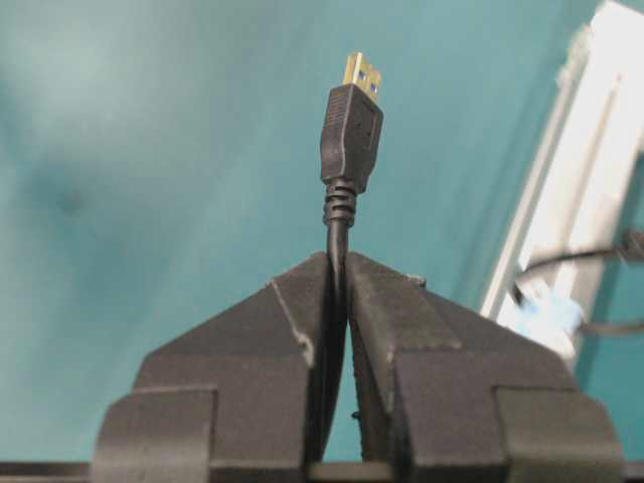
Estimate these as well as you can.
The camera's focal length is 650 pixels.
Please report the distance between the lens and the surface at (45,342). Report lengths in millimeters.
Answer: 225
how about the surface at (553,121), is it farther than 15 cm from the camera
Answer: yes
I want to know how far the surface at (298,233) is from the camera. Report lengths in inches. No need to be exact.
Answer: 10
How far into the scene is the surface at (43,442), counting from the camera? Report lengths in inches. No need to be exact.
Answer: 8
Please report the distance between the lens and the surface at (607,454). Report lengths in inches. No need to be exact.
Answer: 3
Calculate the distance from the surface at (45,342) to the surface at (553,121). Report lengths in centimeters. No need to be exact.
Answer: 22
